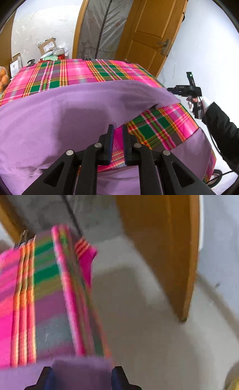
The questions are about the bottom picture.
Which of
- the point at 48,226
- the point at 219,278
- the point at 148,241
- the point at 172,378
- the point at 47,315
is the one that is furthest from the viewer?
the point at 48,226

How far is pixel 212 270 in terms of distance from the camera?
2.840 feet

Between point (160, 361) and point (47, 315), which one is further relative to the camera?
point (160, 361)

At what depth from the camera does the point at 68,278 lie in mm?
192

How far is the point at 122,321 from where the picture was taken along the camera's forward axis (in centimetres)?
98.1

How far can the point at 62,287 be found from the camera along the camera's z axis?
7.13 inches

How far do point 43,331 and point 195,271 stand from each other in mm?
649

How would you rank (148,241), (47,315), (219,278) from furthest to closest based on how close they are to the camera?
(148,241), (219,278), (47,315)

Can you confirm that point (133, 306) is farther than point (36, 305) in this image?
Yes

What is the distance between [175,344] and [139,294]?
396mm

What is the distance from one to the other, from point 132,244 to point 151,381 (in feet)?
3.56

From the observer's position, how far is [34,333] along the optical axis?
14.5 centimetres

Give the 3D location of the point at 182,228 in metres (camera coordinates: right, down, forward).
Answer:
(0.233, -0.238, 0.570)

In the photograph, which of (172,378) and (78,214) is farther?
(78,214)

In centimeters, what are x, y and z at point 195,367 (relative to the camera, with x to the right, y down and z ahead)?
(38.6, 33.3, 72.4)

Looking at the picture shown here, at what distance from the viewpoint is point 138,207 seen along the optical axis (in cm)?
92.7

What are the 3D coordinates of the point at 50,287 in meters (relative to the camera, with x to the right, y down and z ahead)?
(-0.077, -0.007, 0.185)

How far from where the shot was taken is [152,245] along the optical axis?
0.98 metres

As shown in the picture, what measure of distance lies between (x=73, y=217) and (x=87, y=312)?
1.41 meters

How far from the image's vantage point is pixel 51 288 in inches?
7.26

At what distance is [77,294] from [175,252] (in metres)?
0.63

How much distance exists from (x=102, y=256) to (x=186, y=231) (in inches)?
39.10

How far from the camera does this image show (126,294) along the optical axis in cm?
111.7
